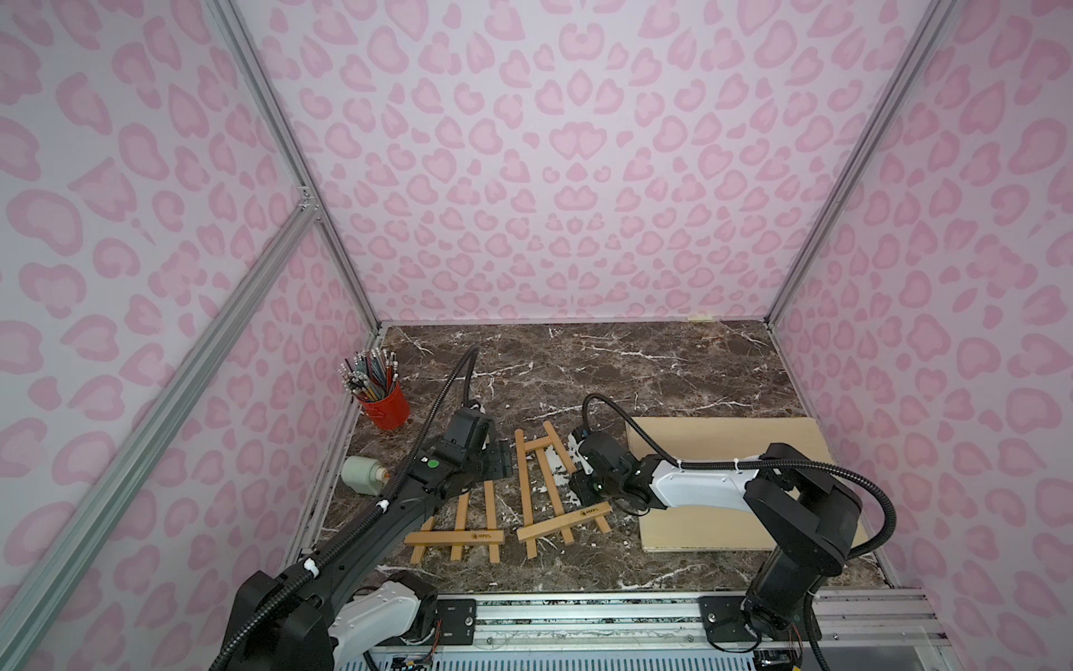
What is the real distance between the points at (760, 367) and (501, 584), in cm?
84.1
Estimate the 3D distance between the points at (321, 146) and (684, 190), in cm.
80.4
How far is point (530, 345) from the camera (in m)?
1.18
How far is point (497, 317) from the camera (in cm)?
126.9
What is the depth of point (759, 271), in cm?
115.0
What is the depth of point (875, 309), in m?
0.90
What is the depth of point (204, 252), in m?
0.69
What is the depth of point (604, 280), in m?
1.17
